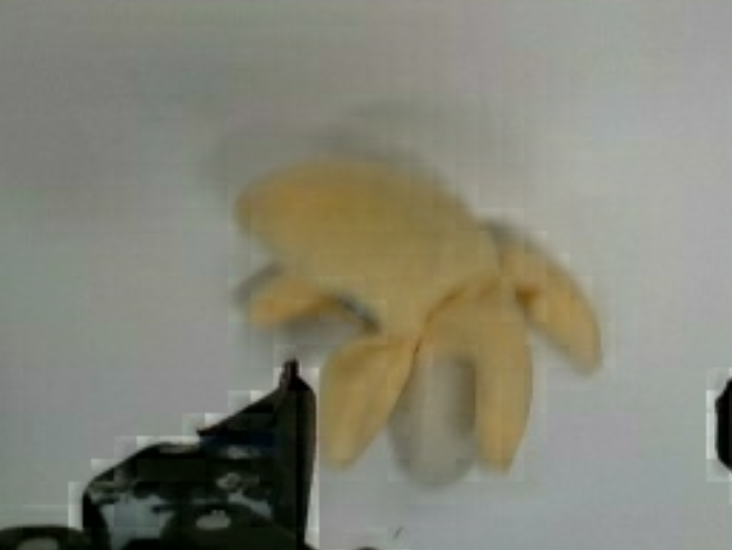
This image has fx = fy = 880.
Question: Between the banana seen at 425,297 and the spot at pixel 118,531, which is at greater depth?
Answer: The banana seen at 425,297

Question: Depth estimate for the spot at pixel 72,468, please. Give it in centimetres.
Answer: 27.0 cm

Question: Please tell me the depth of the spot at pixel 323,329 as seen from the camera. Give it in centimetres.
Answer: 27.8 cm

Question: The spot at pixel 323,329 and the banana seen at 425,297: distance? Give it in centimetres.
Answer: 3.5 cm

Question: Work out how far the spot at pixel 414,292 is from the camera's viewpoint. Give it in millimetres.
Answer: 266 mm

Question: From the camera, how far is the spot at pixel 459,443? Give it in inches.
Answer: 11.1 in

